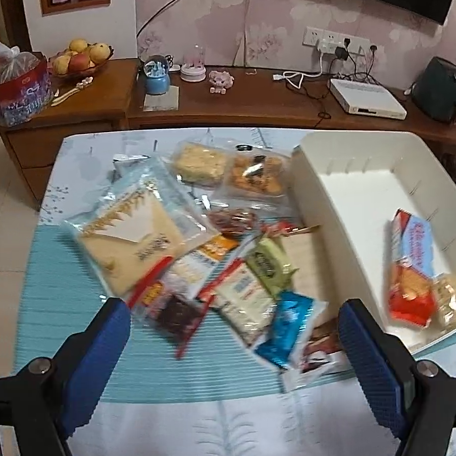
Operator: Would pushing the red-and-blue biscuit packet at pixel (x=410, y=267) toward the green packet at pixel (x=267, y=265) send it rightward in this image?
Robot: No
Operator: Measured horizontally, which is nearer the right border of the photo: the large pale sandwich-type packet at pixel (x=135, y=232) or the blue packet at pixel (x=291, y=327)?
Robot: The blue packet
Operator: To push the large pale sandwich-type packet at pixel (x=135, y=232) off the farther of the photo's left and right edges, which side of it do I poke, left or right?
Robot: Left
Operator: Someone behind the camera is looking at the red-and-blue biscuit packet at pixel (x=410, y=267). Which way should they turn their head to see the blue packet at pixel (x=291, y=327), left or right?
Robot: Left
